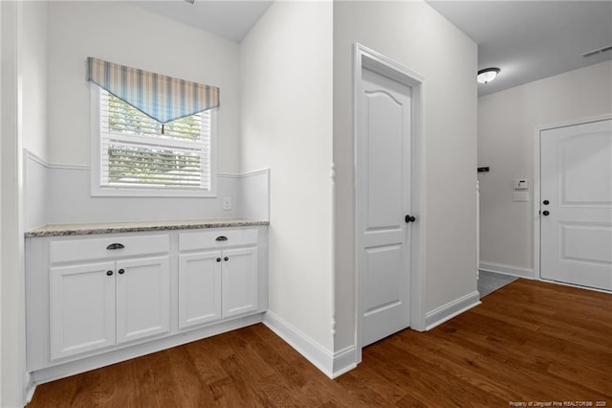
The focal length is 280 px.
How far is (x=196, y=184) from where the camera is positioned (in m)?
2.74

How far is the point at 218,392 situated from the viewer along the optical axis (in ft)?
5.18

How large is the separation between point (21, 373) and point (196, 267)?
101 centimetres

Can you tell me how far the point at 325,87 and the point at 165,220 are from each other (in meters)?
1.82

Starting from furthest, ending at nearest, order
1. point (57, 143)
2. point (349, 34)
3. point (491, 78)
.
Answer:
point (491, 78), point (57, 143), point (349, 34)

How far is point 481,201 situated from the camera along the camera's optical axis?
4.36 meters

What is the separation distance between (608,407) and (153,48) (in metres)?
3.93

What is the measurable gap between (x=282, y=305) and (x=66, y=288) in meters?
1.41

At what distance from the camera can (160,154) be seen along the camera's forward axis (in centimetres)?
255

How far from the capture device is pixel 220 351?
6.61 feet

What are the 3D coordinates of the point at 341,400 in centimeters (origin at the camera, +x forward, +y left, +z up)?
(150, -19, -105)

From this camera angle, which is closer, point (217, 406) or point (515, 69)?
point (217, 406)

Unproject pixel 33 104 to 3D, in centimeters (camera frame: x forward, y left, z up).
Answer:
(175, 169, 62)

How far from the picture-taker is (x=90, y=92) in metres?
2.24

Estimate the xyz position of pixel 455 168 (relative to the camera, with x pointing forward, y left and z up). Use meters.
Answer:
(2.65, -1.42, 0.34)

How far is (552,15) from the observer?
249 centimetres

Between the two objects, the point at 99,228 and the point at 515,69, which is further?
the point at 515,69

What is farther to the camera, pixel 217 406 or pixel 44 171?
pixel 44 171

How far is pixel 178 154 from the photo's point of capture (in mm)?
2637

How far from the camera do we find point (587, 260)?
11.1ft

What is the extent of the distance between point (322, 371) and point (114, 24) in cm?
309

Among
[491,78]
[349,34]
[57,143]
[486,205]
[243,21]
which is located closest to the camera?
[349,34]

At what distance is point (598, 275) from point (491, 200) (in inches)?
56.4
